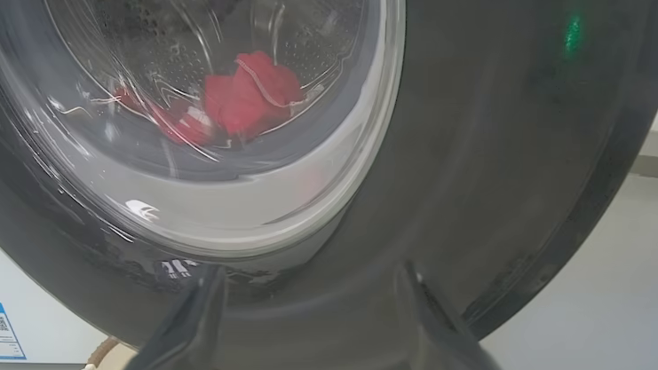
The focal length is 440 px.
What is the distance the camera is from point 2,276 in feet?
1.444

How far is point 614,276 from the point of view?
2.906 ft

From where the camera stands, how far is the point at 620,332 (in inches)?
29.75

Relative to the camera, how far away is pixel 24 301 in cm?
46.4

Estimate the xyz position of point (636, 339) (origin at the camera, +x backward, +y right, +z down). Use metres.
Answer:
(-0.747, 0.526, 0.266)

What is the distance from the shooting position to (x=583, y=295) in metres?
0.826

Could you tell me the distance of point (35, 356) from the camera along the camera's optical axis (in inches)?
20.42

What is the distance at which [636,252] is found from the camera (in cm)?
97.2

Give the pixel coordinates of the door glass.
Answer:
[248, 95]

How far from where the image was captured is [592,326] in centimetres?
76.0
